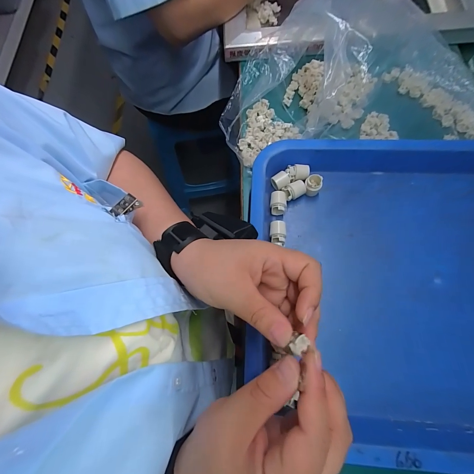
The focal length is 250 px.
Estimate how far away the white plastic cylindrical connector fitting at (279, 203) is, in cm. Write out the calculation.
Edges: (278, 190), (278, 215)
Physical size: about 3.3 cm
Size in pixels = 215 - 190 = 25 px
Distance = focal length * physical size / size in pixels = 250 * 3.3 / 25 = 33.0 cm
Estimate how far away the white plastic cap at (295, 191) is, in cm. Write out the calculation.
Edges: (285, 195), (305, 184)
Physical size: about 2.9 cm
Size in pixels = sqrt((305 - 285)^2 + (195 - 184)^2) = 23 px
Distance = focal length * physical size / size in pixels = 250 * 2.9 / 23 = 31.5 cm
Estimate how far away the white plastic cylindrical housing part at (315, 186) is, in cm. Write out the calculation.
Edges: (313, 173), (313, 196)
Physical size: about 3.0 cm
Size in pixels = 196 - 173 = 23 px
Distance = focal length * physical size / size in pixels = 250 * 3.0 / 23 = 32.6 cm
